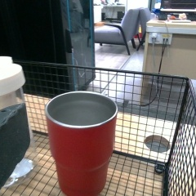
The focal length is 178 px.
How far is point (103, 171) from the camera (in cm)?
23.0
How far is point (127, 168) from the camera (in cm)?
29.9
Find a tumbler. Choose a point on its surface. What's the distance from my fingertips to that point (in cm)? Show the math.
Where the fingertips would meet: at (114, 108), depth ≈ 11.2 cm
Tumbler: at (81, 138), depth ≈ 18.1 cm
Forward = object depth - fingertip depth = 18.1 - 11.2 = 6.9 cm
Right of the fingertips ≈ -2.9 cm
Down from the fingertips ≈ 3.5 cm
Total distance = √(forward² + right² + down²) = √(6.9² + (-2.9)² + 3.5²) = 8.3 cm
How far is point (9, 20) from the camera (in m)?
1.261
